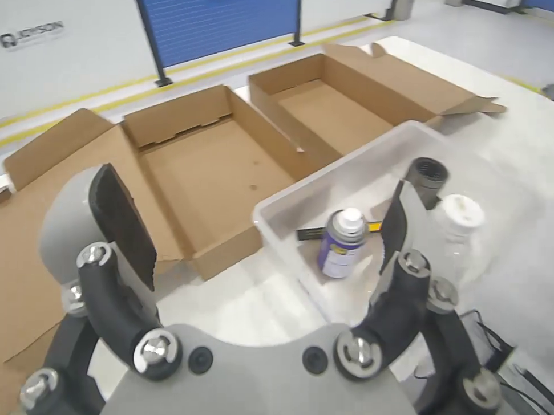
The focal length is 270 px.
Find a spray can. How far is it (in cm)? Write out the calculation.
Pixel: (343, 241)
Opposite edges: (322, 239), (363, 247)
Size in pixels = √((363 − 322)² + (247 − 239)²) = 42 px
Real size ≈ 4.2 cm
Depth = focal length × real size / size in pixels = 270 × 4.2 / 42 = 27.0 cm
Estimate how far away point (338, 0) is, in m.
2.880
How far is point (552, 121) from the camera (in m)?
0.552
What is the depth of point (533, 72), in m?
2.248
